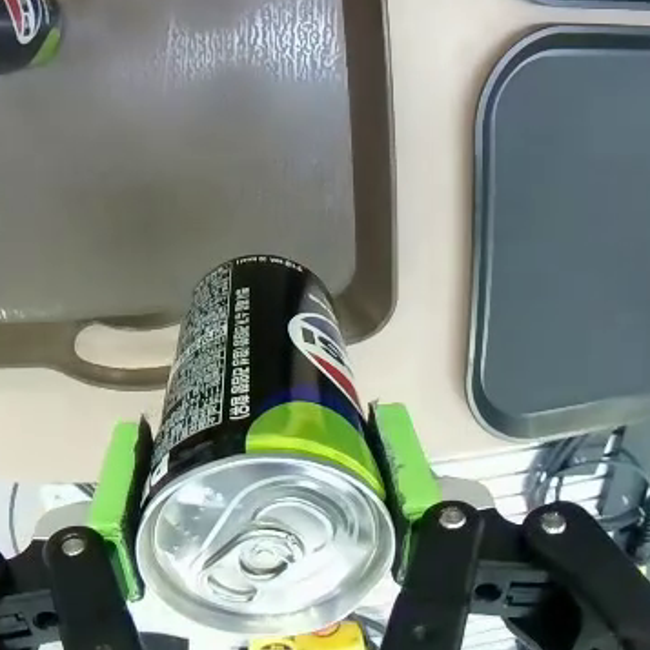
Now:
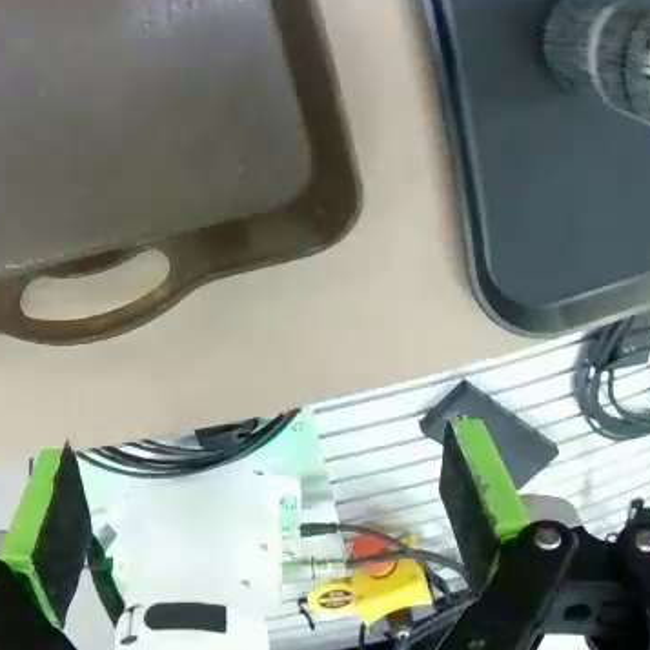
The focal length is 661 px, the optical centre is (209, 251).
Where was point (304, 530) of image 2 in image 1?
hidden
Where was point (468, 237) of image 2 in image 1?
[472, 350]
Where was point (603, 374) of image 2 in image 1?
[553, 479]
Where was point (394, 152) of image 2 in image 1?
[424, 270]
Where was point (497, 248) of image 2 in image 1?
[492, 362]
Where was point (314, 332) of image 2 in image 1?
hidden
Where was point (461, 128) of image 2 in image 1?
[483, 259]
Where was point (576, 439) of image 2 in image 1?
hidden
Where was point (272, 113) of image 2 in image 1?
[332, 222]
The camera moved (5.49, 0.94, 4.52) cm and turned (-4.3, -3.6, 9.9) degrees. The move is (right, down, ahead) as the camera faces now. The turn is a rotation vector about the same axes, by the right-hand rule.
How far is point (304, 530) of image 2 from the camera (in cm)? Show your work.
Same point in image 1: hidden, so can't triangulate
Estimated depth ≈ 58.5 cm
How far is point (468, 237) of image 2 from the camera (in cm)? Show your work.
Same point in image 1: (472, 350)
Lens distortion: too large to triangulate
Estimated depth ≈ 32.7 cm
